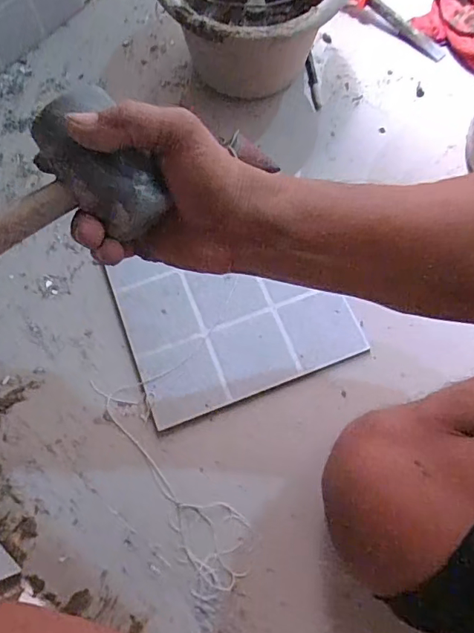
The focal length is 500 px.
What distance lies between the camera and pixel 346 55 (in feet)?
2.30

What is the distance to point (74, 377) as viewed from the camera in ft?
1.82

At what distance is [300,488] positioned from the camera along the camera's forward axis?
52.6 centimetres

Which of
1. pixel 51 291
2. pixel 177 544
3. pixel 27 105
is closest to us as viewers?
pixel 177 544

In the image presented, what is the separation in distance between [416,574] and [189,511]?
21.5cm

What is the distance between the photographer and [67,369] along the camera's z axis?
1.835 ft

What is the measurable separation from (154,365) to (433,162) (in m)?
0.45

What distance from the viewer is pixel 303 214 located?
0.30 meters

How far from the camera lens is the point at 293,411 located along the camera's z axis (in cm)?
54.8

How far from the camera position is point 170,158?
27.3cm

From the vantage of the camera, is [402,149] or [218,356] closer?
[218,356]

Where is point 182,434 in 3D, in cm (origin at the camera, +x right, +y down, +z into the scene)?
(-5.9, 12.4, 53.7)

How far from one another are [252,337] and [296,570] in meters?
0.23

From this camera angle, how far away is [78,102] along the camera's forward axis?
0.67 meters

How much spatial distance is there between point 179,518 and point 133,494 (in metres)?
0.05

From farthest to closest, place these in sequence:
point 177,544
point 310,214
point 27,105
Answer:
point 27,105 > point 177,544 > point 310,214

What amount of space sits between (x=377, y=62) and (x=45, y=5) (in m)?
0.48

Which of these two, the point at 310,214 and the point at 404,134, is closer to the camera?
the point at 310,214

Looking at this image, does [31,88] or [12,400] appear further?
[31,88]

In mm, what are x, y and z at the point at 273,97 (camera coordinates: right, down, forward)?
(51, -302, 664)

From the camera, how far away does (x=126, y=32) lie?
2.284ft

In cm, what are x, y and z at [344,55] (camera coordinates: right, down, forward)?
(15.6, -38.0, 70.1)

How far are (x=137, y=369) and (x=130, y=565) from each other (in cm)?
19.0
